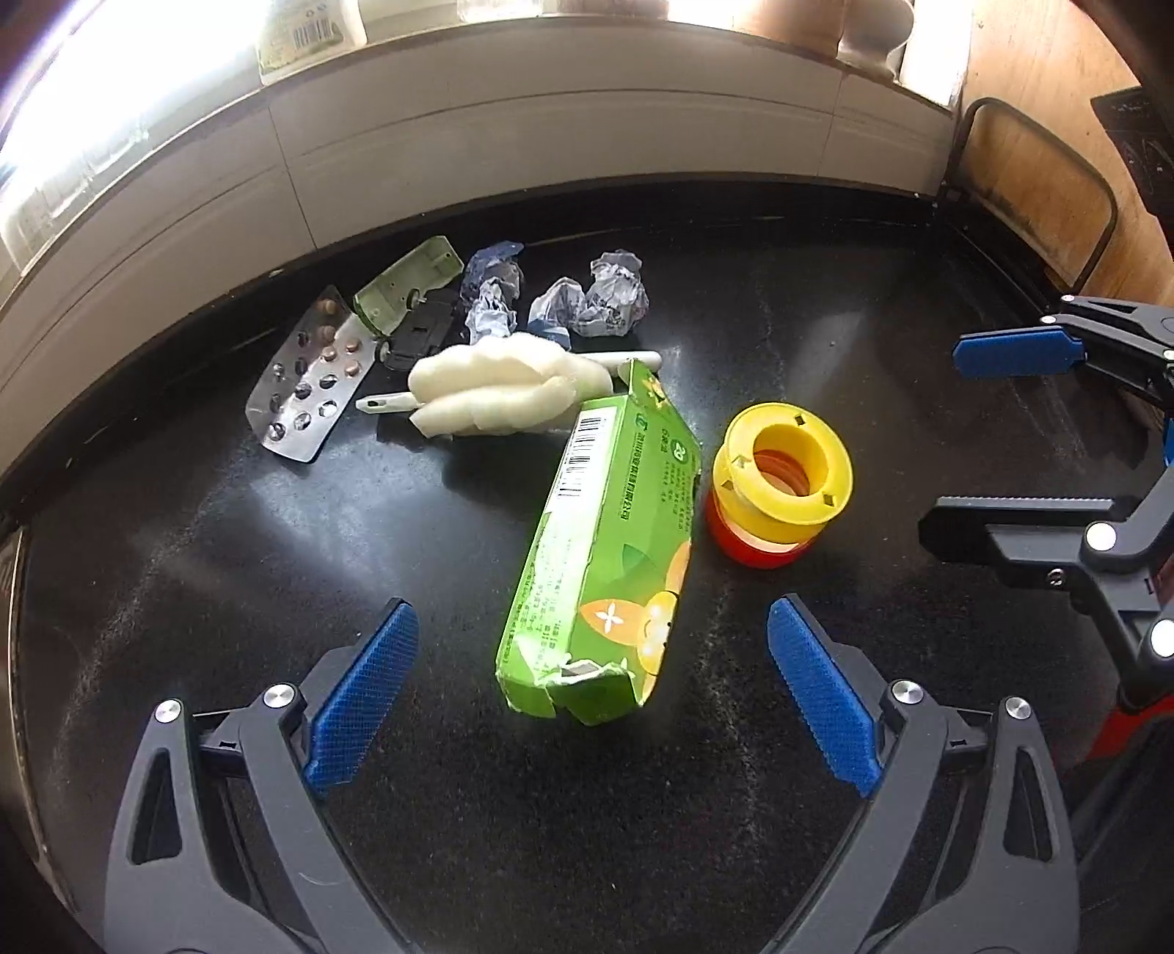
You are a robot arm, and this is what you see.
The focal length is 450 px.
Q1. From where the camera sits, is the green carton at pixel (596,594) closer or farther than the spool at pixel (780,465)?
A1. closer

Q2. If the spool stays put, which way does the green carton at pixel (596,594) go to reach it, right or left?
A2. right

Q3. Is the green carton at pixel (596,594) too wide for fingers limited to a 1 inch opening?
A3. Yes.

